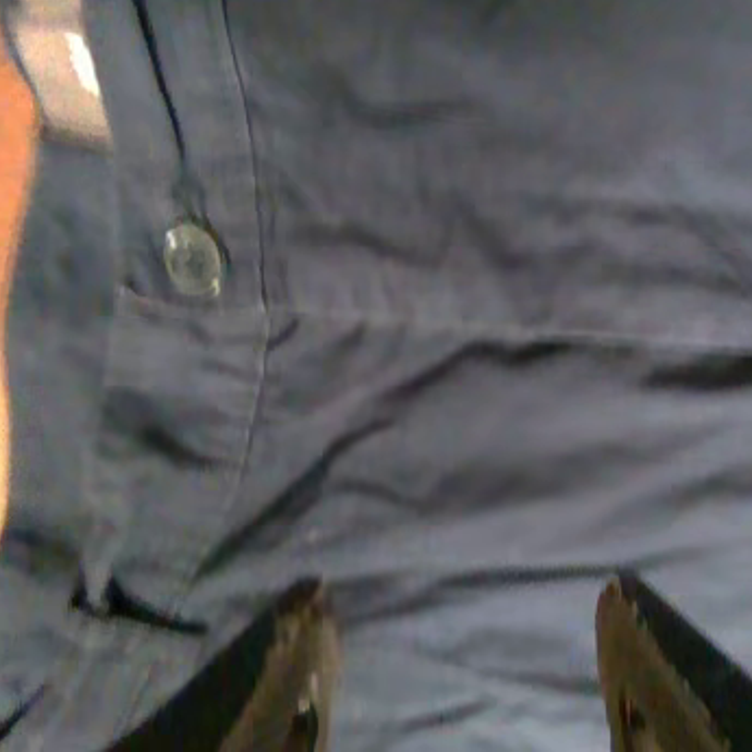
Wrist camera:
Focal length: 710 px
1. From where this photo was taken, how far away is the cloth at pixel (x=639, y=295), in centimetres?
20.2 centimetres, roughly.
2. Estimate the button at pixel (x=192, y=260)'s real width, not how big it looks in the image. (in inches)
0.6 inches or so.
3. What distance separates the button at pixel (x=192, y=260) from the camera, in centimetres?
18.9 centimetres.
